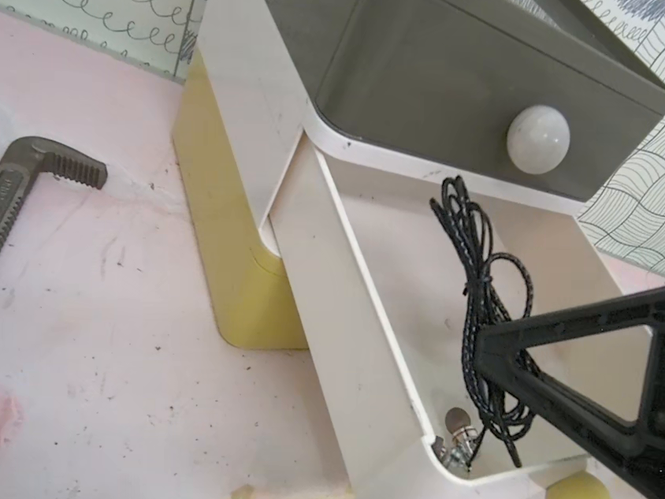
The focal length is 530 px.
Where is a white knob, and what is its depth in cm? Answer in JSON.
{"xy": [539, 129], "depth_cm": 24.2}
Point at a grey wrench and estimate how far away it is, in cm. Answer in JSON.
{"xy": [35, 155], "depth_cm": 31.3}
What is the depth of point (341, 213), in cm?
21.7
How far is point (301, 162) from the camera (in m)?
0.244
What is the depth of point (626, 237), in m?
0.770
